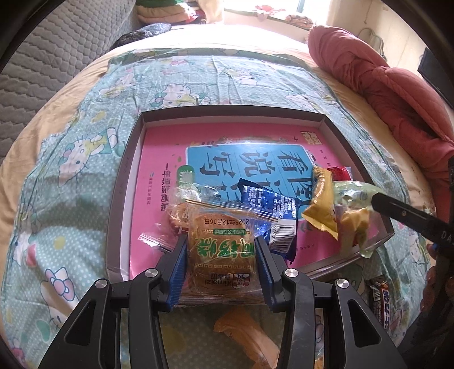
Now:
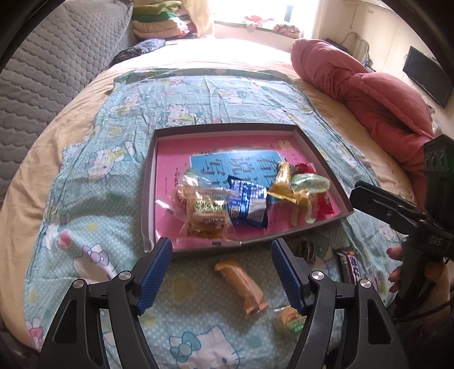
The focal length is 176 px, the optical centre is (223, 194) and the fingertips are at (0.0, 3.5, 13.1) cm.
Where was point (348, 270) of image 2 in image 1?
[379, 309]
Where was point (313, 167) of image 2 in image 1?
[348, 171]
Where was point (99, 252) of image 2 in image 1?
[63, 280]
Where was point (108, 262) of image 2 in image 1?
[73, 296]
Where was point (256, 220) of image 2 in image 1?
[281, 251]
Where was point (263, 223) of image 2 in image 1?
[289, 253]
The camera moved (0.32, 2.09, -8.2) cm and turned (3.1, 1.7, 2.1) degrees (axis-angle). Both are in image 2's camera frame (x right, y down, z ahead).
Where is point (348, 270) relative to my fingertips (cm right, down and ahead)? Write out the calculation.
In image 1: (379, 309)
Lens distortion: too large to triangulate
Estimated depth ≈ 18.3 cm
Right of the camera ≈ 17.5 cm
Down from the camera ≈ 10.7 cm
Offset = (right, down, depth) - fingertips = (17.5, 10.7, 18.3) - (0.0, 3.5, 13.1) = (17.5, 7.2, 5.2) cm
Is that point where the fingertips would close? no
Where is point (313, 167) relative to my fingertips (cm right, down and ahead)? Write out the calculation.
In image 1: (348, 171)
Lens distortion: too large to triangulate
Estimated depth ≈ 26.9 cm
Right of the camera ≈ 15.3 cm
Down from the camera ≈ -4.6 cm
Offset = (right, down, depth) - fingertips = (15.3, -4.6, 26.9) - (0.0, 3.5, 13.1) = (15.3, -8.1, 13.8) cm
Is that point where the fingertips would close? no
